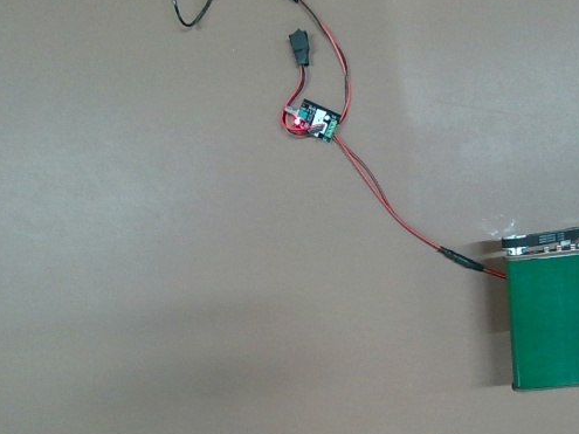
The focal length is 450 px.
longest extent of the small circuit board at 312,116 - 5 centimeters
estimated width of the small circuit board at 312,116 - 3 centimeters
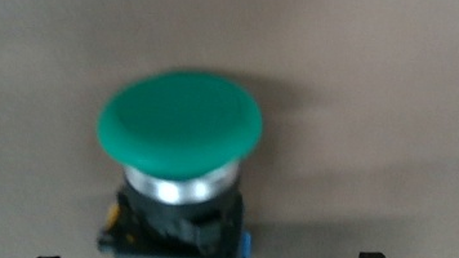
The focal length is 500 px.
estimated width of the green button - 4 centimeters
